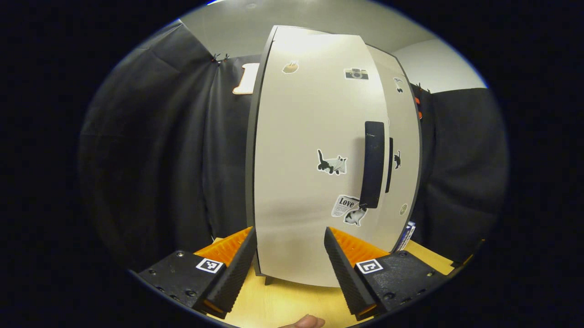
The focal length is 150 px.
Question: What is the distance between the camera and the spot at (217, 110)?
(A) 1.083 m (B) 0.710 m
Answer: B

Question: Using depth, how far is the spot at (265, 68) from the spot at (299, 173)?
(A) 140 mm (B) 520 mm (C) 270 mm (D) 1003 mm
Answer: C

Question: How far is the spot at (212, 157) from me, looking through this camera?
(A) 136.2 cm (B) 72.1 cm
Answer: B

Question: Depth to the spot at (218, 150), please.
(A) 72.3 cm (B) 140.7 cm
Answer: A

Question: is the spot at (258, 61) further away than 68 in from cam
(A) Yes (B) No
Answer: B

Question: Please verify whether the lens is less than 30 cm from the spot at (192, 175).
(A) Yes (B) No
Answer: B

